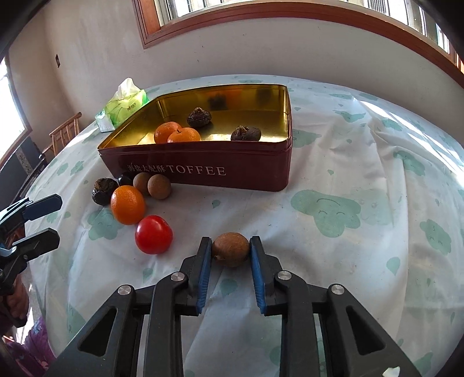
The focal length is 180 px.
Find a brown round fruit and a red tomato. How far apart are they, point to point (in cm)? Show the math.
Brown round fruit: at (230, 249), depth ≈ 10.8 cm
Red tomato: at (154, 234), depth ≈ 12.2 cm
Offset across the image ≈ 5.7 cm
Depth offset = 12.2 − 10.8 = 1.4 cm
Total distance = √(offset across the image² + depth offset²) = √(5.7² + 1.4²) = 5.9 cm
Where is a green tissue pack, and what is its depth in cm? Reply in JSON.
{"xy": [123, 105], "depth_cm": 33.8}
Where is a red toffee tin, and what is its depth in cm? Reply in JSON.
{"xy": [203, 168], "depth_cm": 15.8}
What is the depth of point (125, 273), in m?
0.123
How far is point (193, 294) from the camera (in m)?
0.071
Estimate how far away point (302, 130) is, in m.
0.220
